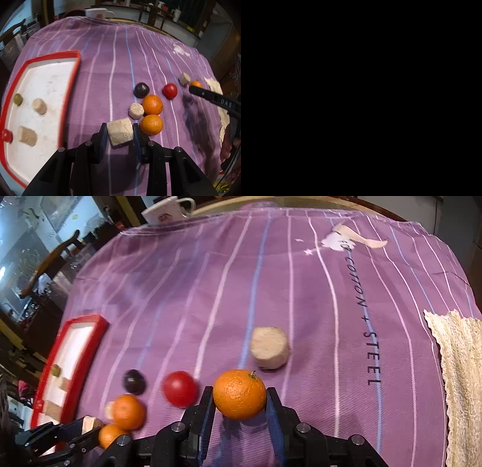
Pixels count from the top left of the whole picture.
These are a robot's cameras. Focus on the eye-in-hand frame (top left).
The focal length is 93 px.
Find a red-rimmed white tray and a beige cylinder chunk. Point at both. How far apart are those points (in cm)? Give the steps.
Red-rimmed white tray: pixel (70, 84), depth: about 13.2 cm
Beige cylinder chunk: pixel (120, 133), depth: about 10.3 cm
Offset across the image: about 10.2 cm
Depth offset = 13.2 - 10.3 = 2.9 cm
Distance = sqrt(offset across the image^2 + depth offset^2) = sqrt(10.2^2 + 2.9^2) = 10.6 cm
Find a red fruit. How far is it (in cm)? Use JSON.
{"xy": [170, 91], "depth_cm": 16.2}
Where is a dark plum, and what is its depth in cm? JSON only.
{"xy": [141, 90], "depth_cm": 15.6}
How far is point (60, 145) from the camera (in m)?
0.09
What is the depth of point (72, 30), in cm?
26.8
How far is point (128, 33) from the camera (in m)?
0.29
